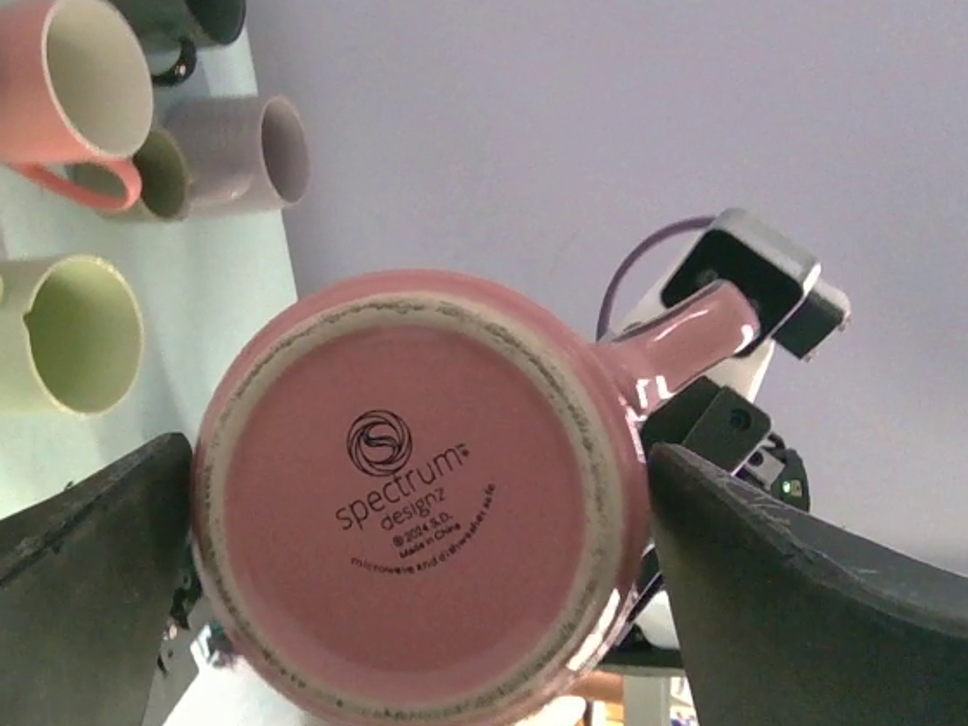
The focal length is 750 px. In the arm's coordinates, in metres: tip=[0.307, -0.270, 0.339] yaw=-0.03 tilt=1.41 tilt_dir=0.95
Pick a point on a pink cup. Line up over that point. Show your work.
Pink cup: pixel (423, 503)
Spot straight below the gripper: left of the picture
Gap right in the picture ≈ -0.024 m, ignoring height (the point only appears right of the landing spot because of the viewpoint)
Gap up in the picture ≈ -0.008 m
Picture right, in the arm's axes = (cos(yaw), sin(yaw)) = (cos(-0.03), sin(-0.03)) = (1.000, -0.030)
Picture up, in the arm's axes = (-sin(yaw), cos(yaw)) = (0.030, 1.000)
Move = gap right × picture right + gap up × picture up = -0.024 × (1.000, -0.030) + (-0.008) × (0.030, 1.000) = (-0.024, -0.007) m
Target = tip + move = (0.307, -0.270) + (-0.024, -0.007) = (0.283, -0.277) m
Distance to move = √((-0.024)² + (-0.007)²) = 0.025 m
Lined up to begin with (within 0.02 m)? 0.025 ≥ 0.02, so no
